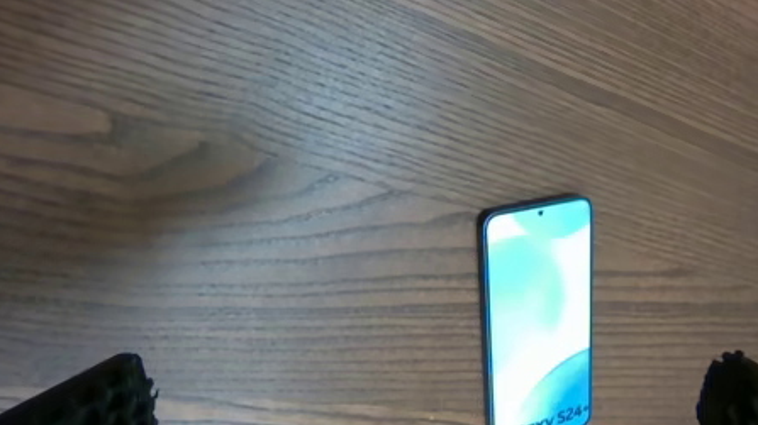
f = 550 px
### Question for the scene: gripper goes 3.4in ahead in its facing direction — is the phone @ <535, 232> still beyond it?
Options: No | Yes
Yes

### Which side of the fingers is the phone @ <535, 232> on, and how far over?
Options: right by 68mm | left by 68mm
right by 68mm

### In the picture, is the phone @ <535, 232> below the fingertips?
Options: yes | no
no

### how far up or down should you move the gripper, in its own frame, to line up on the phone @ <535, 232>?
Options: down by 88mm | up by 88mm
down by 88mm

